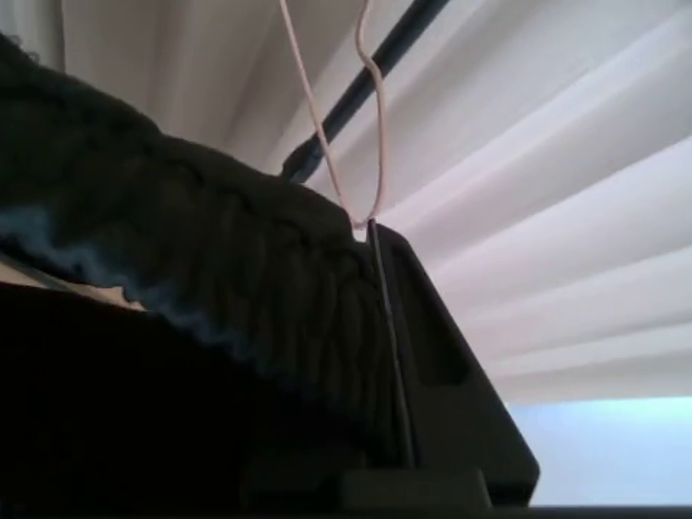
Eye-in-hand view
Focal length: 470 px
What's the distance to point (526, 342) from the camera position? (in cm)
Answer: 117.3
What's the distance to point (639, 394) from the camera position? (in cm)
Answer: 111.7
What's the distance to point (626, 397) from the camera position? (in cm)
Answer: 113.8
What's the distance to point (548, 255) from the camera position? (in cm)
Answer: 87.0
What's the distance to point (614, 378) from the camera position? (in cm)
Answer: 115.0
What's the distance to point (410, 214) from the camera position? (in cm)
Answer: 91.2
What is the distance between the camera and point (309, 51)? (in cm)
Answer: 67.5
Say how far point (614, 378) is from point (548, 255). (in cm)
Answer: 49.3
